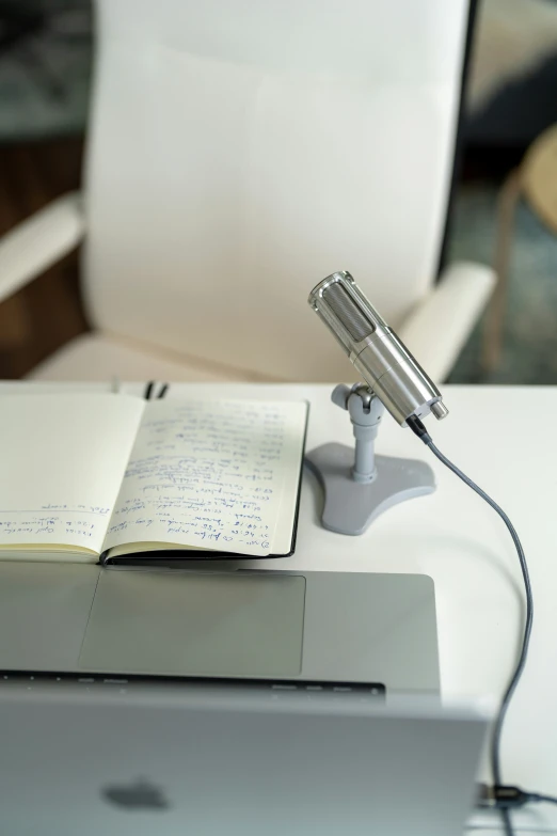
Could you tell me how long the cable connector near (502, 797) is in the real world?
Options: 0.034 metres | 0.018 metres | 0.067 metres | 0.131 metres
0.034 metres
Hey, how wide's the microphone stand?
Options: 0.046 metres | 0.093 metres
0.093 metres
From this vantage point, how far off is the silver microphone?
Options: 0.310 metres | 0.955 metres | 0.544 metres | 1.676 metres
0.955 metres
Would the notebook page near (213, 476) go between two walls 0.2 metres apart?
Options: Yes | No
Yes
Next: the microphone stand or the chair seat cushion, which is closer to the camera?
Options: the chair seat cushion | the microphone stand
the microphone stand
